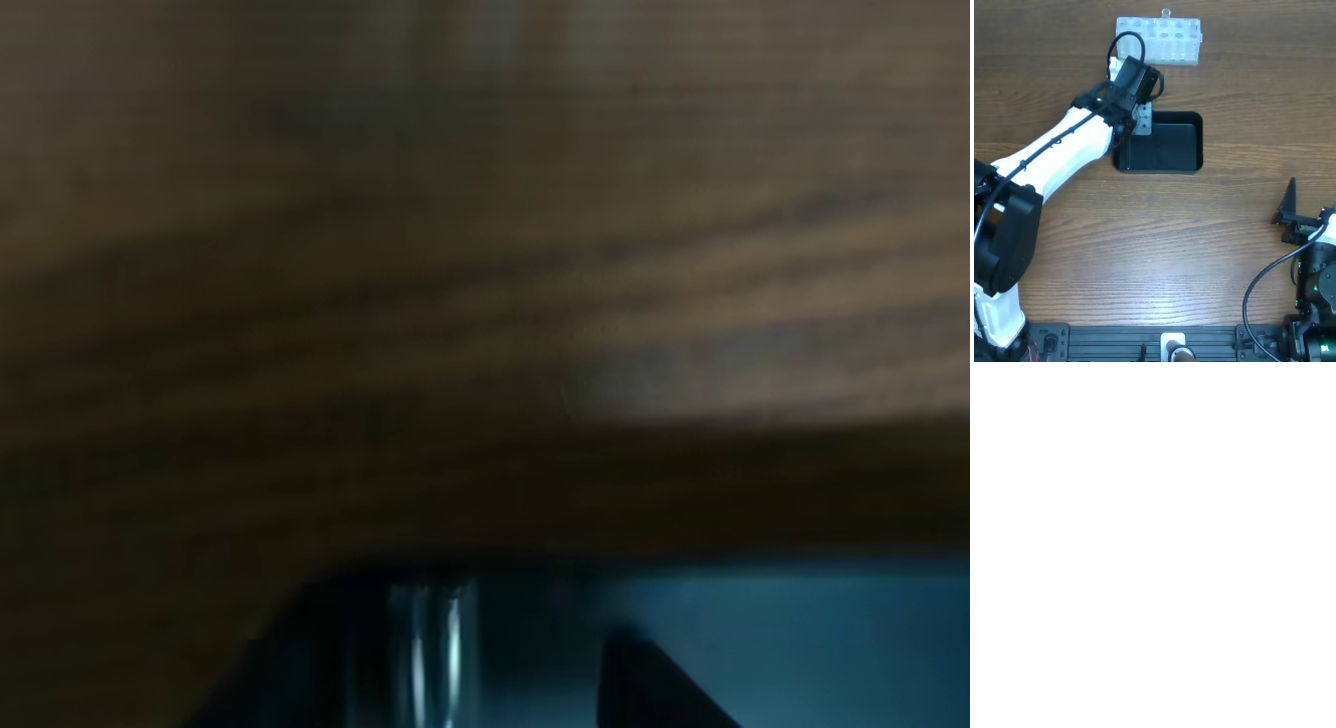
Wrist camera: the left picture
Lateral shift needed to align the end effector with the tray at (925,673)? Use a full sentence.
The off-center distance of the tray at (925,673) from the gripper centerline is 9.1 cm to the right.
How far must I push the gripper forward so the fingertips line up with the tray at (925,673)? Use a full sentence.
Counting only the direction the gripper points, the tray at (925,673) is ahead of the jaw tips by 4.7 cm.
